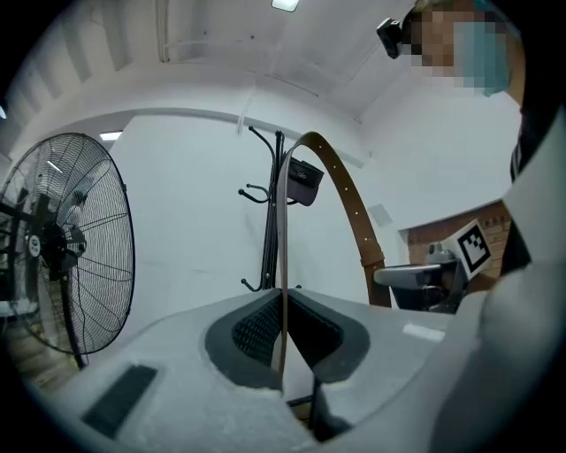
Question: Where in the image do you see a coat rack, and how far from the camera (in meters)? Not visible? Then just say "absent".
Answer: (271, 213), 0.473 metres

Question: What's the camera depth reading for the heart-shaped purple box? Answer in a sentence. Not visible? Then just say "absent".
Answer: absent

